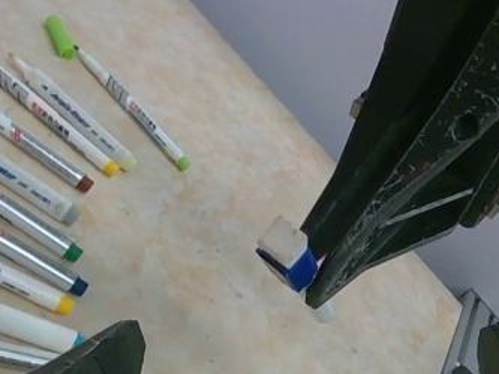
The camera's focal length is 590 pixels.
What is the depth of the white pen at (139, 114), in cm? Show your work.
Physical span ≈ 13.2 cm
Edges: (76, 46), (186, 166)
Span in the image = √((186 - 76)² + (166 - 46)²) = 163 px
Distance from the camera = focal length · physical span / span in the image = 590 · 13.2 / 163 = 47.8 cm
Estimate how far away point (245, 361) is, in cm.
38.3
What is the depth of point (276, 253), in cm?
17.0
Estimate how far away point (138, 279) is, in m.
0.36
